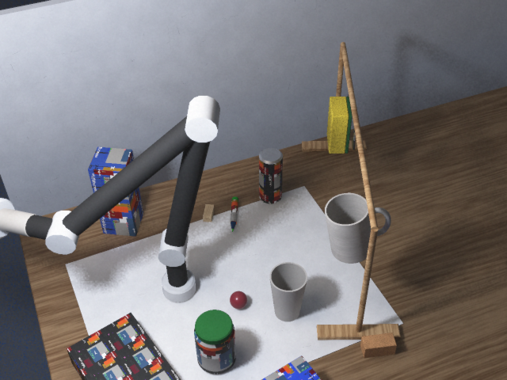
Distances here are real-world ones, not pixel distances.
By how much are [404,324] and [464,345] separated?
11.9 centimetres

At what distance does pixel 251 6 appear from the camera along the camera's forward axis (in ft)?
5.42

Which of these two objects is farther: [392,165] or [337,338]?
[392,165]

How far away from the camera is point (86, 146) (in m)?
1.74

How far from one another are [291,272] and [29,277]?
560mm

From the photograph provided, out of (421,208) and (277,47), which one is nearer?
(421,208)

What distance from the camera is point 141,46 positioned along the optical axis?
1610mm

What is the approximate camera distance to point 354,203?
4.156 feet

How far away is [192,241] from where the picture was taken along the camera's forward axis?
1.56 metres

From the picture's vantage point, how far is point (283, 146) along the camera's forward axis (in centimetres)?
200.4

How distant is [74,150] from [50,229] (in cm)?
55.5

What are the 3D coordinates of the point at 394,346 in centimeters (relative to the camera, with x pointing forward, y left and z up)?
(132.7, -26.6, -29.5)

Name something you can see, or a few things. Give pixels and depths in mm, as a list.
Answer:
- cup (287,281): 1395 mm
- can (270,176): 1567 mm

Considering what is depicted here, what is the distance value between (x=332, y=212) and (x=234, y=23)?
0.62 meters

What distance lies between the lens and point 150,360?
4.205 ft

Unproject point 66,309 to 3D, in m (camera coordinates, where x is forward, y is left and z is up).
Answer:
(1.433, 0.381, -0.243)

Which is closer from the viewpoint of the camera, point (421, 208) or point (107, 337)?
point (107, 337)

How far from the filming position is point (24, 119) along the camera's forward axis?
1619mm
